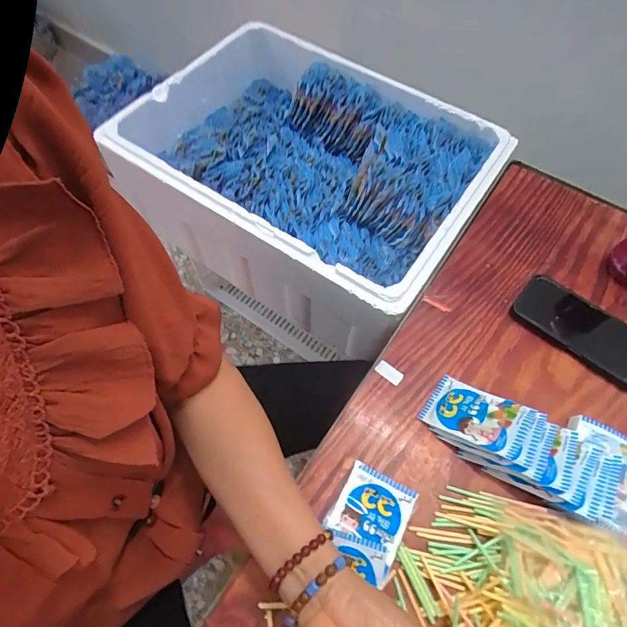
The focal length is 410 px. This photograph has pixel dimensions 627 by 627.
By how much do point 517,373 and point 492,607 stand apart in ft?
0.83

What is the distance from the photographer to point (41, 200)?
0.18m

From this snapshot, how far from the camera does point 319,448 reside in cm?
45.2

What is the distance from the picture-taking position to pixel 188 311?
1.091ft

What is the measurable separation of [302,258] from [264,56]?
21.01 inches

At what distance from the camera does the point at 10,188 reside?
7.00 inches

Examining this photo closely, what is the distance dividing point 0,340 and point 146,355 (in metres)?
0.07

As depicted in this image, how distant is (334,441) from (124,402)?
0.878ft

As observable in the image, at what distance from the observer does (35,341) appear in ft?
0.67

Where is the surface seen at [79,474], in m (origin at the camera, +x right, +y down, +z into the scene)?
(-0.147, 0.101, 0.254)

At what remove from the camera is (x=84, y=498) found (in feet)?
0.89

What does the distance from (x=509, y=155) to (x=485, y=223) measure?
16.5 centimetres

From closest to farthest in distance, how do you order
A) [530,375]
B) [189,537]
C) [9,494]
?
1. [9,494]
2. [189,537]
3. [530,375]

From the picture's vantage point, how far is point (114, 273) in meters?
0.22

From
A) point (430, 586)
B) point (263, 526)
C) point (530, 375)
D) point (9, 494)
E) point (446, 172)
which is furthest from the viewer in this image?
point (446, 172)

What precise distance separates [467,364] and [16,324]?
1.501ft

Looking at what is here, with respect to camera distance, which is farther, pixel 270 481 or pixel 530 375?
pixel 530 375

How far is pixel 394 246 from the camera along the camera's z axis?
0.71m

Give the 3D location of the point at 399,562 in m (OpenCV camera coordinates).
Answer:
(0.083, 0.242, 0.395)

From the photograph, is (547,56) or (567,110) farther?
(567,110)

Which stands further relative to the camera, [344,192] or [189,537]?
[344,192]

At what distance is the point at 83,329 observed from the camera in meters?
0.22

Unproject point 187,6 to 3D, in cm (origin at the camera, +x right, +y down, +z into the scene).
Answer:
(-26.5, -64.4, 85.1)
